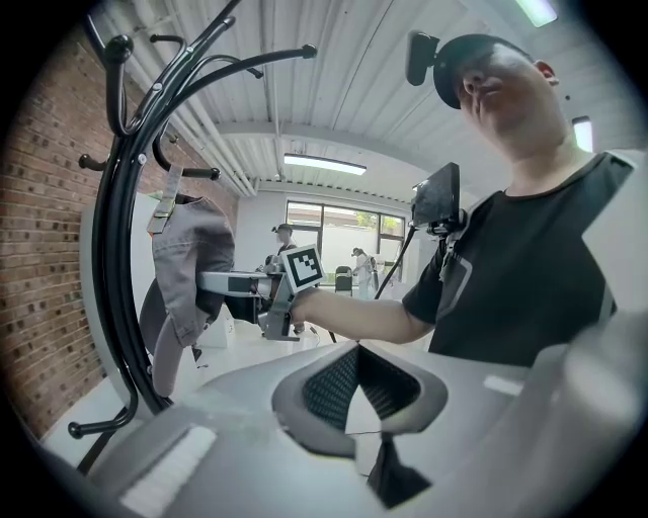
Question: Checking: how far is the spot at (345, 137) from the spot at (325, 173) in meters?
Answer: Roughly 1.15 m.

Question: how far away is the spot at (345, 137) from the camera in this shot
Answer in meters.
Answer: About 1.60 m from the camera.

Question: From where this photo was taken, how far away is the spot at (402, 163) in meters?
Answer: Depth: 1.81 m.

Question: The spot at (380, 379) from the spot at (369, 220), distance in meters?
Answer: 4.07 m

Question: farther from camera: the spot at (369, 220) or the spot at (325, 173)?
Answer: The spot at (369, 220) is the more distant one.

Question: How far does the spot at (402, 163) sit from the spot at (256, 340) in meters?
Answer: 3.22 m or so.

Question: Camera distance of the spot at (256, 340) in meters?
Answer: Around 1.89 m.

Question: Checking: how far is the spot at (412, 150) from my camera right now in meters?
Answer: 1.70 m from the camera.

